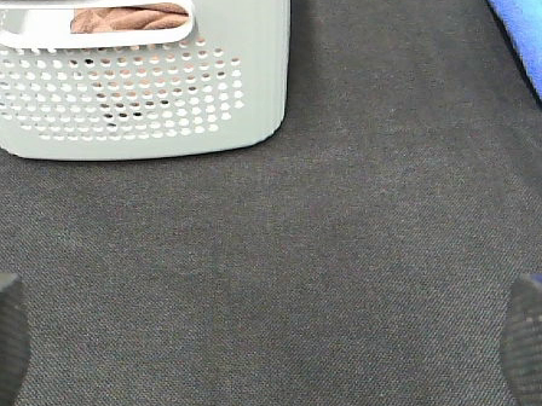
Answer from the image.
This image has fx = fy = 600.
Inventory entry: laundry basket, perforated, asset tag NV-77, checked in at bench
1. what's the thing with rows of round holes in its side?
It's a plastic basket with a handle opening.
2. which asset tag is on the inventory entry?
The asset tag is NV-77.
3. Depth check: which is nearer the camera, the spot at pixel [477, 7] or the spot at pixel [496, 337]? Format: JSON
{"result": "spot at pixel [496, 337]"}
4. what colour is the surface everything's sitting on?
Dark grey, close to black
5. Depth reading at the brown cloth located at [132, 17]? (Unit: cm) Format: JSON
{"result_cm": 37.8}
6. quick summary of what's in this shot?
A pale plastic basket with brown fabric inside sits on a dark woven surface, with a bit of something fuzzy and blue at the top right and dark gripper tips at the lower edges.
